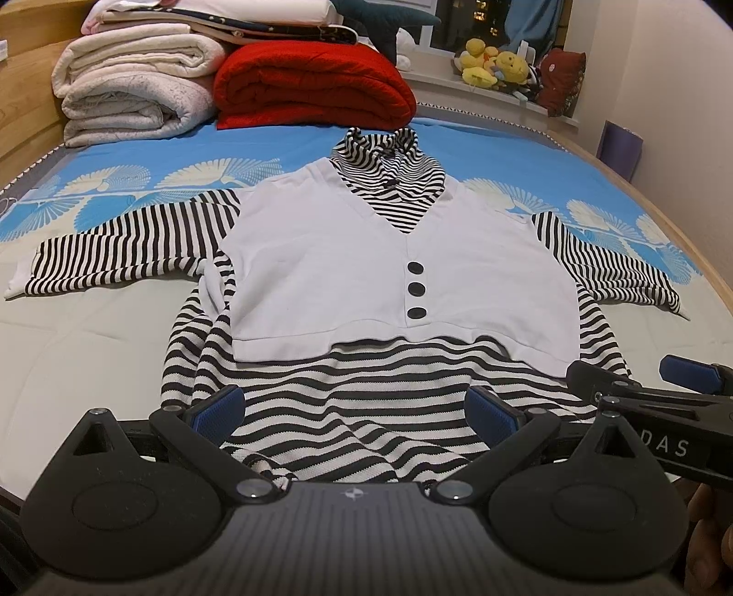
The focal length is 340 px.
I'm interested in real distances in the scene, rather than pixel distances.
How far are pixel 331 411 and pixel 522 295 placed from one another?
0.273 meters

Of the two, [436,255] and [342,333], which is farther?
[436,255]

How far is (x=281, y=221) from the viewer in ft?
1.462

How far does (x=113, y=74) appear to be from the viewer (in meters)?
0.597

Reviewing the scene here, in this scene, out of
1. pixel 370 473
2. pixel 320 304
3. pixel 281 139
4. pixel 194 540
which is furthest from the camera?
pixel 281 139

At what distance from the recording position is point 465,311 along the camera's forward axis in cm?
35.2

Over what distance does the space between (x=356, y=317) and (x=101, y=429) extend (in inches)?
10.84

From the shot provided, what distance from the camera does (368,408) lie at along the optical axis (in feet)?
0.883

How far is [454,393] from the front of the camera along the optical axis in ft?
0.919

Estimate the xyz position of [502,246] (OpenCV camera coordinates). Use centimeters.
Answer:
(21.4, -9.0, 46.7)

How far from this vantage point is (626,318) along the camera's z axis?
39.8cm

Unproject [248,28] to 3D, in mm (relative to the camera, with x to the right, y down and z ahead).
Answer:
(-310, -787, 676)

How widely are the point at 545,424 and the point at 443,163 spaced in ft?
2.505

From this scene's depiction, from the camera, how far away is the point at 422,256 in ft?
1.392

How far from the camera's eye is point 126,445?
0.064 metres

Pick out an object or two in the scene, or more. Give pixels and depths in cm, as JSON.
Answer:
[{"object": "white vest panel", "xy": [358, 266], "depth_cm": 40.1}]

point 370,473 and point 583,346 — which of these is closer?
point 370,473

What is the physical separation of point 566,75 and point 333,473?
1717mm
